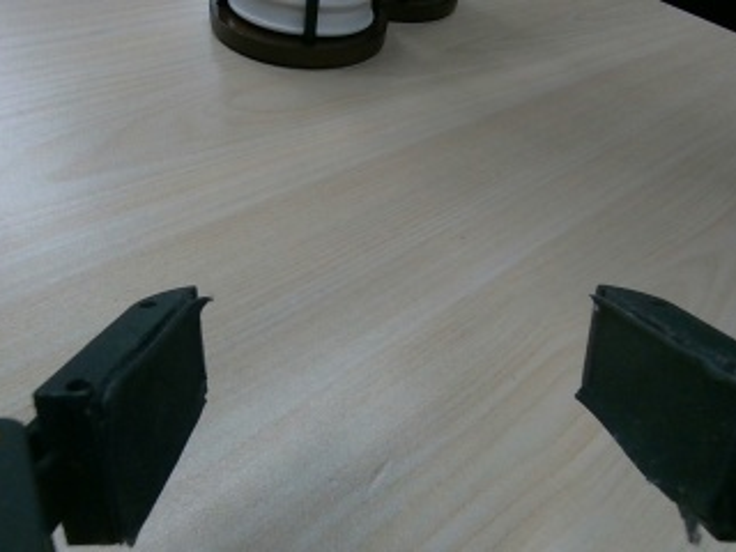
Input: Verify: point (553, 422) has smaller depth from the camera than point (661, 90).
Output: Yes.
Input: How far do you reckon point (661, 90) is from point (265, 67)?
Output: 253 mm.
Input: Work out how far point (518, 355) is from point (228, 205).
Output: 119 mm.
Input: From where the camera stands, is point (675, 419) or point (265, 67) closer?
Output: Point (675, 419).
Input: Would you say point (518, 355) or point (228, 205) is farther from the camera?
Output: Point (228, 205).
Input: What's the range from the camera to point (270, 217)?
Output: 190 mm.
